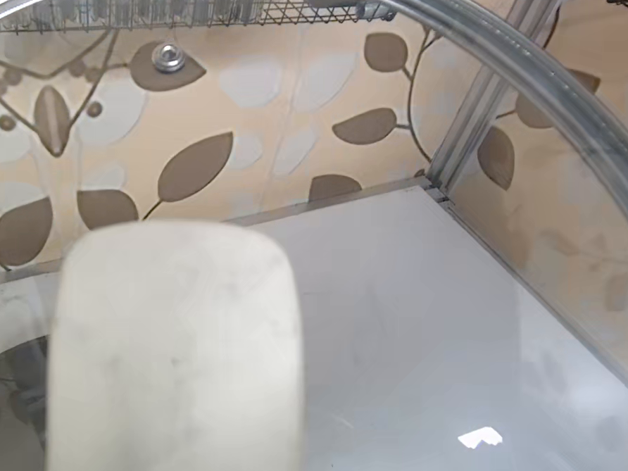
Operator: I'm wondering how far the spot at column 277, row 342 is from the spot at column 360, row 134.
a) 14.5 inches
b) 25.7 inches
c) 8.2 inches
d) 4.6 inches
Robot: b)
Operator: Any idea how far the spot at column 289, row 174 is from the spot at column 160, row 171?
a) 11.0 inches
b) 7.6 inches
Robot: b)
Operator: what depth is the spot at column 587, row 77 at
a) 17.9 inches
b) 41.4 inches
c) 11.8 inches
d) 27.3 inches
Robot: d)
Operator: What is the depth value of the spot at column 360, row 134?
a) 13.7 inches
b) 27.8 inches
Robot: b)
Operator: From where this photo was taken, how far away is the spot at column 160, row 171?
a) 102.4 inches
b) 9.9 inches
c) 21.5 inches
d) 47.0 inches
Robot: c)
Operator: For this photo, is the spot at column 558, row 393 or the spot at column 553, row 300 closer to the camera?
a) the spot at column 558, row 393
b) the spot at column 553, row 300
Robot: a)
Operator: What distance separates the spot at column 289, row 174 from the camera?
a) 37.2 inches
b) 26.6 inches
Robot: b)
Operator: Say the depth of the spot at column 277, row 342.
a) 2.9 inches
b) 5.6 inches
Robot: a)
